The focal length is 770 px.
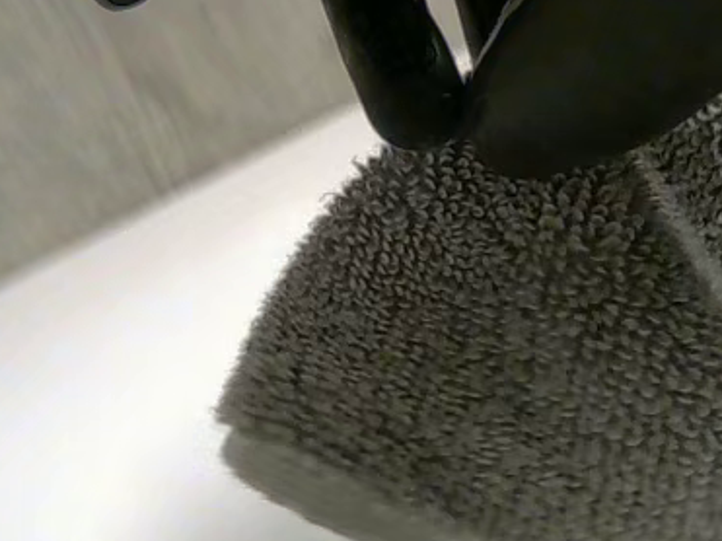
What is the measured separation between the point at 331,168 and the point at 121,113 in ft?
0.639

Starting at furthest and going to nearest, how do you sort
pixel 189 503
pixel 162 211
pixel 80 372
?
1. pixel 162 211
2. pixel 80 372
3. pixel 189 503

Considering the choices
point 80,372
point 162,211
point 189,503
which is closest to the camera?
point 189,503

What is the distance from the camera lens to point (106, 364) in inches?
21.79

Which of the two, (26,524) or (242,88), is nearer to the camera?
(26,524)

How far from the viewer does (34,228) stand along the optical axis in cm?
69.7

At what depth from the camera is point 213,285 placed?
1.968 ft

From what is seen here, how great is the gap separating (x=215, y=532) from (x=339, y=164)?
1.263 ft

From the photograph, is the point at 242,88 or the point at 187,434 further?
the point at 242,88

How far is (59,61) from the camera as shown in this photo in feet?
2.194

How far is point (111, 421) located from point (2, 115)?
0.308 metres

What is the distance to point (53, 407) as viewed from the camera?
0.532 meters

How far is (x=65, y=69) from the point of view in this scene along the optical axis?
67.2cm

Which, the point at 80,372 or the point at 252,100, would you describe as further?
the point at 252,100

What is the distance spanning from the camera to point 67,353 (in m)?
0.579

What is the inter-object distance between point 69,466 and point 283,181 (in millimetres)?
320

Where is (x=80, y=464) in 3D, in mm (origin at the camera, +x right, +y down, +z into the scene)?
(-163, 112, 478)

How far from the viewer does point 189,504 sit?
0.428 metres

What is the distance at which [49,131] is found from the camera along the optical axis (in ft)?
2.232

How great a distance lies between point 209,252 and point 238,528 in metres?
0.285

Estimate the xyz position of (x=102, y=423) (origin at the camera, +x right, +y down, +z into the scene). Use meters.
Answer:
(-0.159, 0.094, 0.504)

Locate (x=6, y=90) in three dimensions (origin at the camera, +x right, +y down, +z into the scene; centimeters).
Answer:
(-29.3, -15.1, 65.6)

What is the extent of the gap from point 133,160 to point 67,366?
0.231 meters
